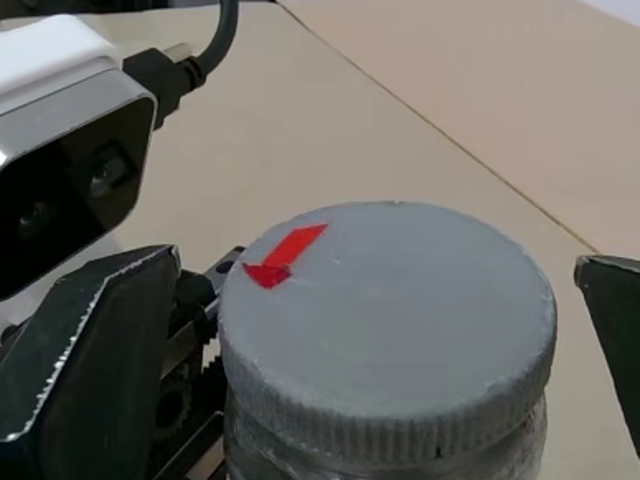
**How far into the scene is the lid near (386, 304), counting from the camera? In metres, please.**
Looks like 0.085 m.

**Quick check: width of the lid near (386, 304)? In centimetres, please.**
Roughly 4.1 cm.

